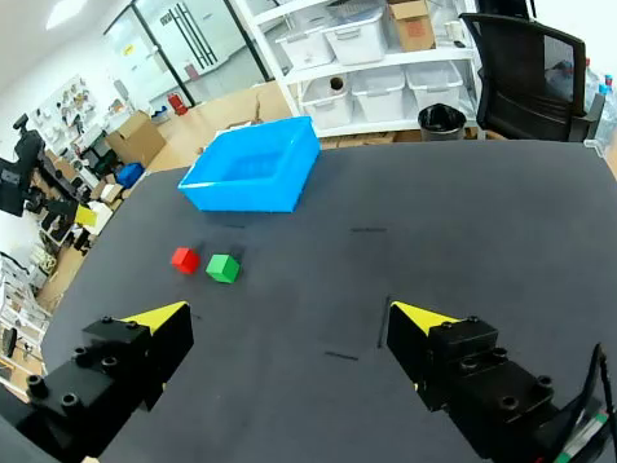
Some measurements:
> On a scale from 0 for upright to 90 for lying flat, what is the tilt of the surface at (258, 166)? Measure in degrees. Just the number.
86
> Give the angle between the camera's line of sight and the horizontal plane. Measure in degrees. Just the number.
46
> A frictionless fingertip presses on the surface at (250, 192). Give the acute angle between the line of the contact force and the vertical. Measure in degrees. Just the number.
88
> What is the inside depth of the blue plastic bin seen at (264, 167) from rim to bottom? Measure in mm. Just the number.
70
